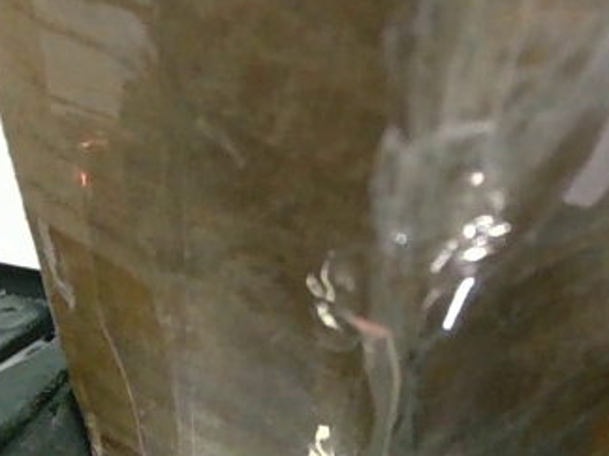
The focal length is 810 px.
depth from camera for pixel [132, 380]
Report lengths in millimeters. Approximately 86 millimeters
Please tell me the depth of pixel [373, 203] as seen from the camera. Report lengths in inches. Approximately 2.4 inches
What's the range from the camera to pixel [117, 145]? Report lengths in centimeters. Approximately 6.4 centimeters
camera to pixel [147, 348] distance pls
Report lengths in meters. Approximately 0.080 meters
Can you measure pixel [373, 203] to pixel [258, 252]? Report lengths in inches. Approximately 0.4 inches
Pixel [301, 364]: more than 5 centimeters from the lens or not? Yes
